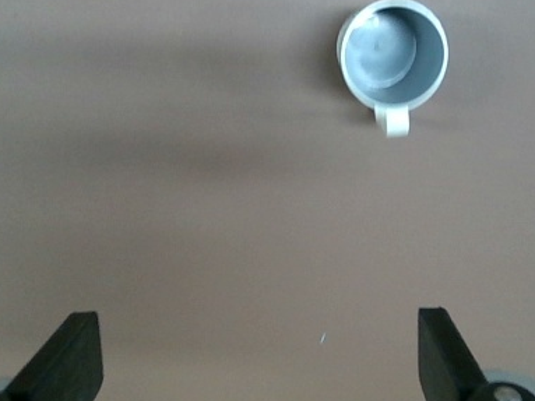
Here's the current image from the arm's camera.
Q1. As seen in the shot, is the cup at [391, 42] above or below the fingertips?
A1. In the shot, the cup at [391, 42] is above the fingertips.

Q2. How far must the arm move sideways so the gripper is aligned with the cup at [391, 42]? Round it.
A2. Approximately 10 centimeters right.

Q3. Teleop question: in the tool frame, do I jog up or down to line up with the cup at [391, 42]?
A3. The gripper should go up.

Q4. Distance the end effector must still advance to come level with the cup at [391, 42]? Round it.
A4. The cup at [391, 42] is 33 centimeters ahead.

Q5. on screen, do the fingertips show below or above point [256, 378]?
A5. In the camera image, the fingertips are above point [256, 378].

